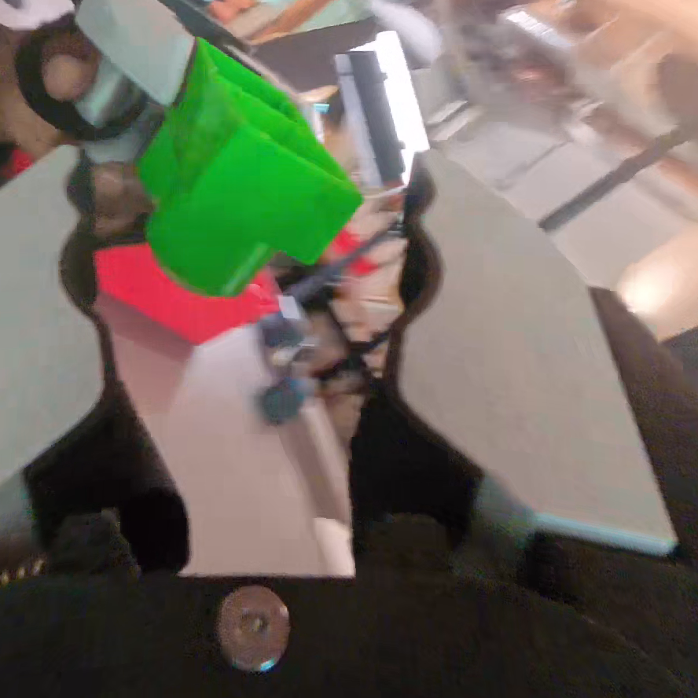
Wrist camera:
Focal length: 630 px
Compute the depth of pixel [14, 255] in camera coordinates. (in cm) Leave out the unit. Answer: 9
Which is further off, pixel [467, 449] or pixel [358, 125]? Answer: pixel [358, 125]
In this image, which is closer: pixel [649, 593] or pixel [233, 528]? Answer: pixel [649, 593]
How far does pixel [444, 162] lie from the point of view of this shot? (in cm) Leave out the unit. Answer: 12
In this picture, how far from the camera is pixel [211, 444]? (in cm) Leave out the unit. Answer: 62
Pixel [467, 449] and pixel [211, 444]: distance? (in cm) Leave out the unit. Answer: 57
